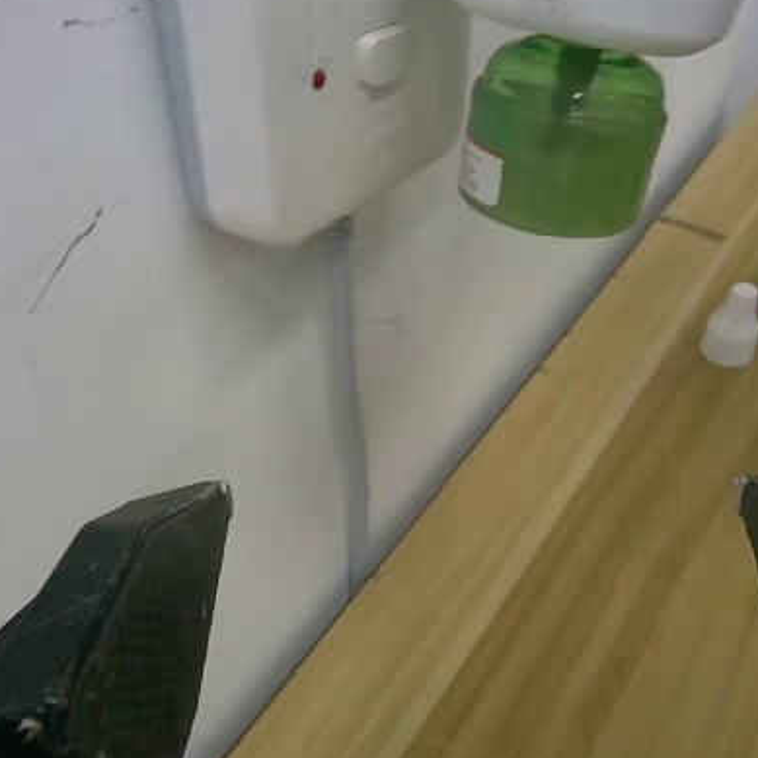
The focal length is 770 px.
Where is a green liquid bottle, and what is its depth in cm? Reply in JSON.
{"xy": [566, 135], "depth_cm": 16.3}
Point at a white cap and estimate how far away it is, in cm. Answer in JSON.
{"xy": [733, 326], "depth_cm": 40.3}
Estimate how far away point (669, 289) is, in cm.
46.3
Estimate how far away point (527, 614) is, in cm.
30.9
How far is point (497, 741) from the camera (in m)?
0.273
